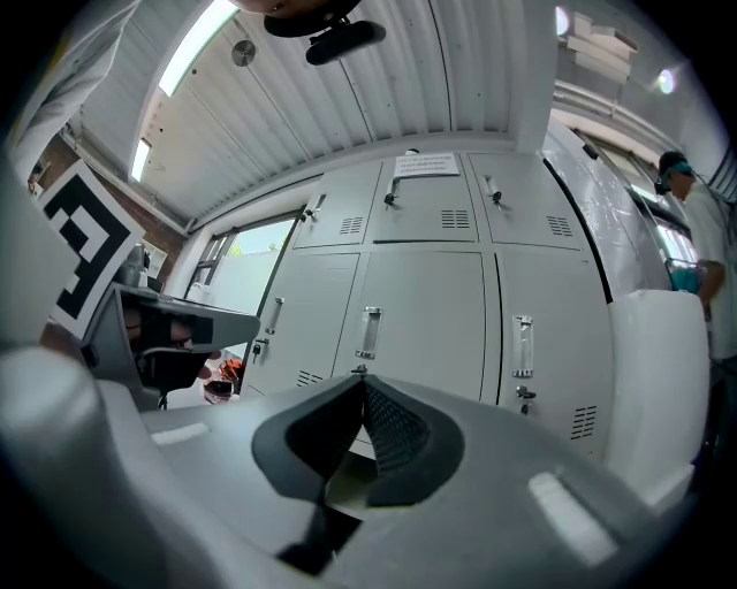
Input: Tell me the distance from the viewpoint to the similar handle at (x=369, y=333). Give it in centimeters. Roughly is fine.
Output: 35 centimeters from the camera.
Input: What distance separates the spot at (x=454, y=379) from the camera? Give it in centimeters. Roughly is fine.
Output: The depth is 27 centimeters.
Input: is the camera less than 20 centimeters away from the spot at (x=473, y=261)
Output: no
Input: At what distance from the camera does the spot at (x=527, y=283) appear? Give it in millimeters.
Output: 274 millimeters from the camera.
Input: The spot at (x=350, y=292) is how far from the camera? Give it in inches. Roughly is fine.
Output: I'd say 16 inches.
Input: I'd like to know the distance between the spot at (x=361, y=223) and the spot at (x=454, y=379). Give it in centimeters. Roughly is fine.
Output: Straight line: 44 centimeters.
